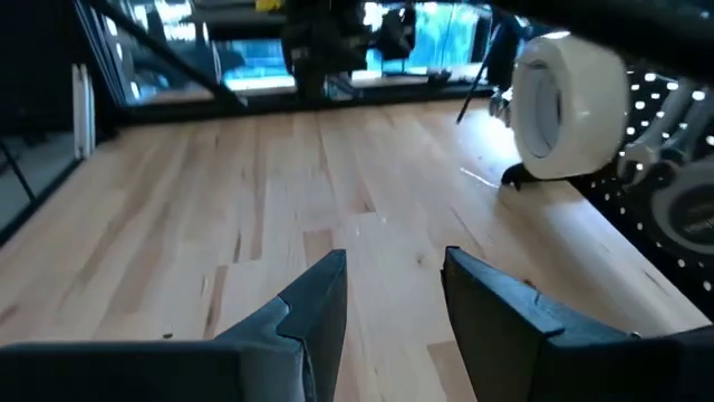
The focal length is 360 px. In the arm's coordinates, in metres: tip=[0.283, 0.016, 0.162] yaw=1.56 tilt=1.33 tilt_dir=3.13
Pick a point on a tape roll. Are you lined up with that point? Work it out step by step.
Tape roll: at (571, 91)
Spot straight below the gripper: below the picture
Gap right in the picture ≈ 0.134 m
Gap up in the picture ≈ 0.173 m
Picture right, in the arm's axes = (cos(yaw), sin(yaw)) = (cos(1.56), sin(1.56)) = (0.011, 1.000)
Picture up, in the arm's axes = (-sin(yaw), cos(yaw)) = (-1.000, 0.011)
Move = gap right × picture right + gap up × picture up = 0.134 × (0.011, 1.000) + 0.173 × (-1.000, 0.011) = (-0.172, 0.136) m
Goal = tip + move = (0.283, 0.016) + (-0.172, 0.136) = (0.111, 0.152) m
Distance to move = √((-0.172)² + 0.136²) = 0.219 m
Lined up (within 0.02 m)? 0.219 ≥ 0.02, so no
